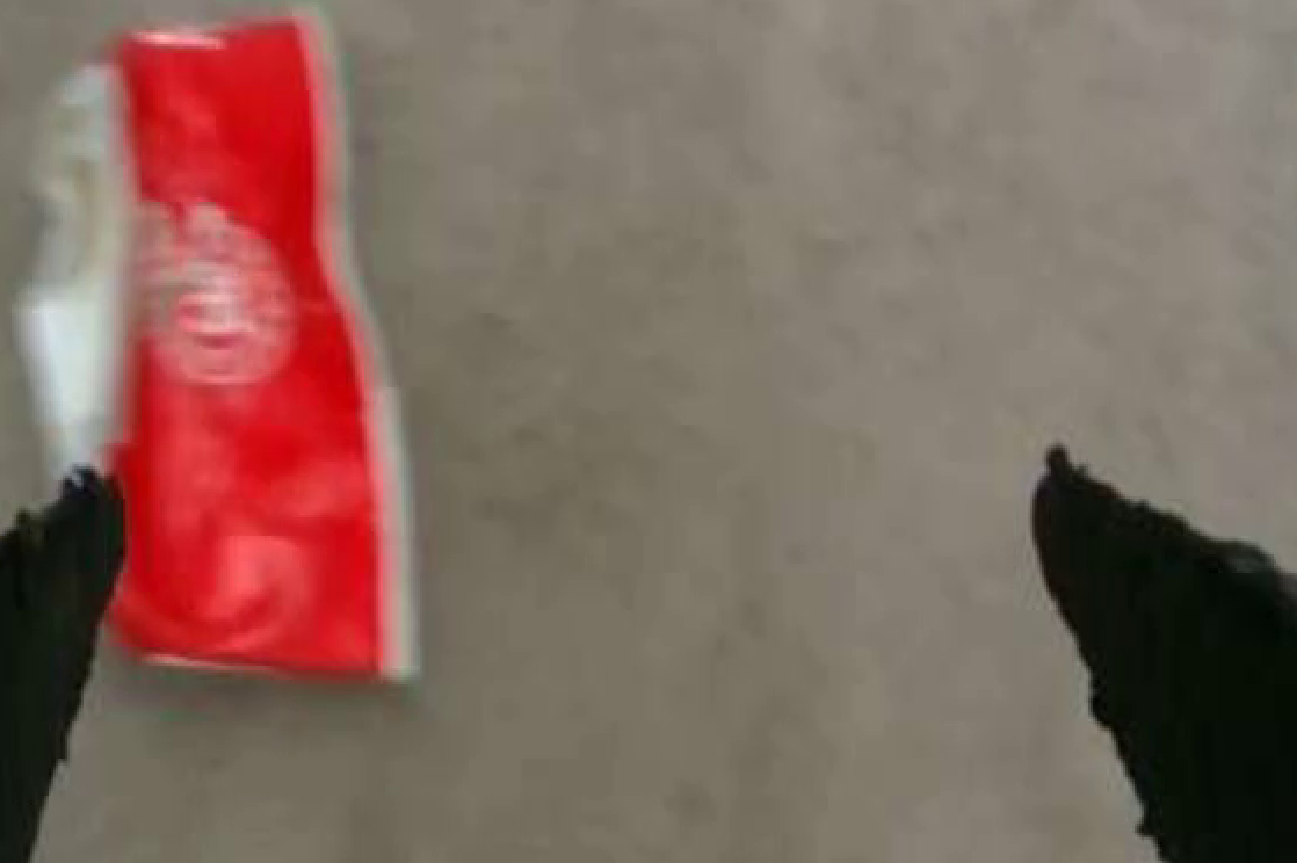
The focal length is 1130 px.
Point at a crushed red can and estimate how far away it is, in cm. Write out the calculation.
Position in the image: (205, 351)
Edges: (34, 398), (377, 335)
Apparent size = √((377 - 34)² + (398 - 335)²) = 349 px
True size ≈ 10.2 cm
Depth = focal length · true size / apparent size = 1130 · 10.2 / 349 = 33.0 cm
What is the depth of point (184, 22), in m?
0.375
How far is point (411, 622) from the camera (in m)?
0.338
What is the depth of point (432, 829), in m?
0.325
